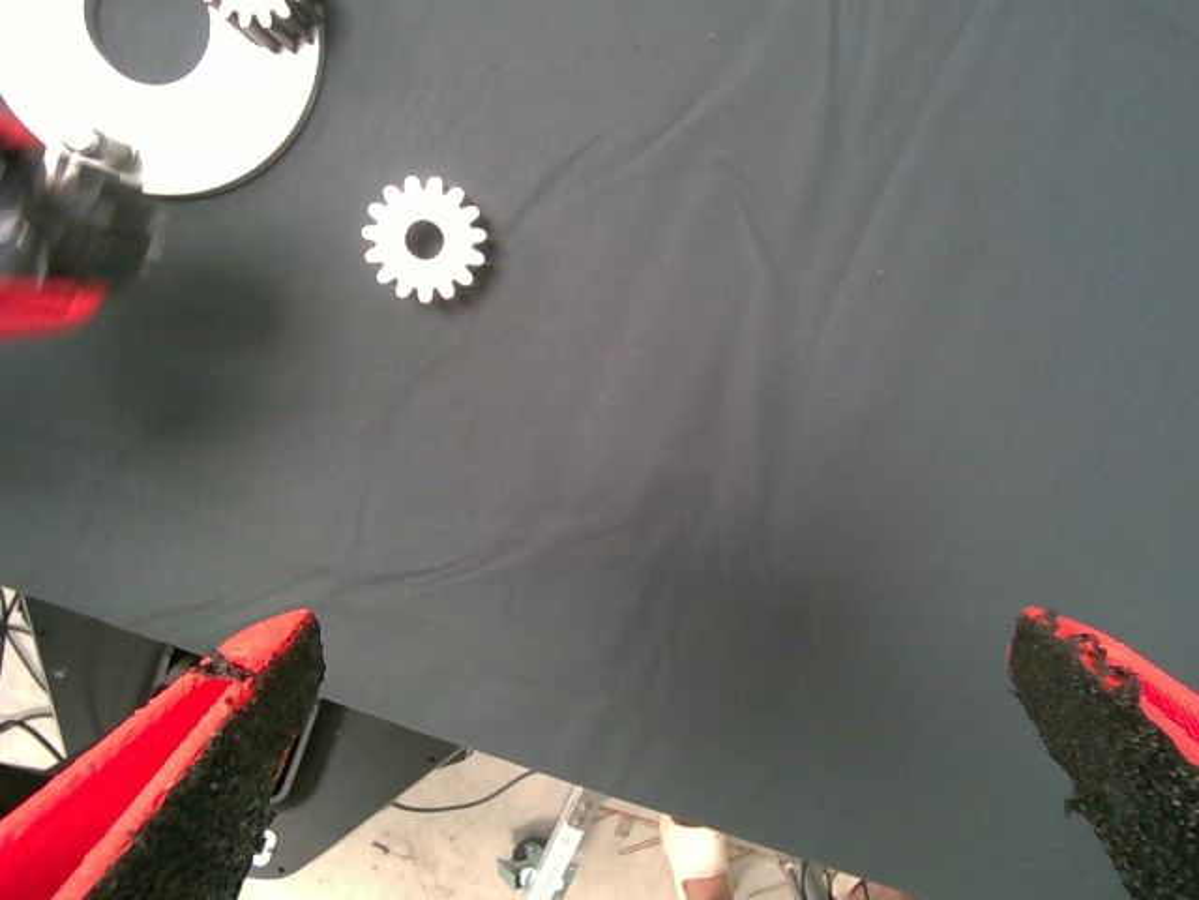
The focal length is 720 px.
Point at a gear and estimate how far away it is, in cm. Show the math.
Pixel: (426, 239)
Edge pixels: (424, 184), (424, 302)
Span in the image = 302 − 184 = 118 px
Actual span ≈ 5.0 cm
Distance = focal length × actual span ÷ span in the image = 720 × 5.0 ÷ 118 = 30.5 cm
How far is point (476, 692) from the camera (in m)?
0.375
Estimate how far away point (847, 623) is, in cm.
38.3
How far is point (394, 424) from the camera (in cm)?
34.5
